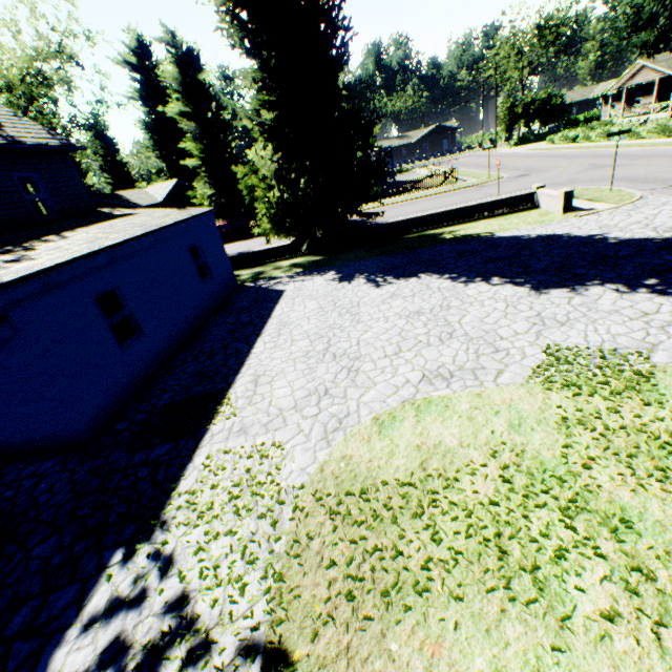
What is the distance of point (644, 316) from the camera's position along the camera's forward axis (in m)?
6.83

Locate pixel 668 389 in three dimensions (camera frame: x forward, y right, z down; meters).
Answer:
(5.09, 5.04, 0.80)

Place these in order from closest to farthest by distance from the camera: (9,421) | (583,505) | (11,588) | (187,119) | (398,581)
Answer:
1. (398,581)
2. (583,505)
3. (11,588)
4. (9,421)
5. (187,119)

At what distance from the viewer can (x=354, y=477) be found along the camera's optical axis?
4918 millimetres

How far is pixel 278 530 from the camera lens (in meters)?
4.43

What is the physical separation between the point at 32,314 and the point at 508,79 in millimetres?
84420

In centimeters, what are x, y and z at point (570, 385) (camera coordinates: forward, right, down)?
(556, 388, 83)

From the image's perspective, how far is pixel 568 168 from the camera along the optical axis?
24.7 meters

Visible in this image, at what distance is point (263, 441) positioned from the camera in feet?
19.4

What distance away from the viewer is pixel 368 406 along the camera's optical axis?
245 inches

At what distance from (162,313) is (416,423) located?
330 inches

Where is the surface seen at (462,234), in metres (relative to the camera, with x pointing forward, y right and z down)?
(15.21, 5.73, -4.59)

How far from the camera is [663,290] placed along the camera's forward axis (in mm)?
7539

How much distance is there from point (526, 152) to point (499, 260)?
41680 millimetres

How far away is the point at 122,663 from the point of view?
350 cm

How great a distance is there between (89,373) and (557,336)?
1006 centimetres

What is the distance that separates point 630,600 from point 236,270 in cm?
1880

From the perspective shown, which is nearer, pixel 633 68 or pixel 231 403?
pixel 231 403

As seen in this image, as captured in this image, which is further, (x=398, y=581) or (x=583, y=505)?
(x=583, y=505)

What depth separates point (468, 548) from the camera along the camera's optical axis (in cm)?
375

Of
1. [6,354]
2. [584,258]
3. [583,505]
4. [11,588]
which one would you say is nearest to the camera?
[583,505]

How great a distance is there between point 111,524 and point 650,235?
1540 cm
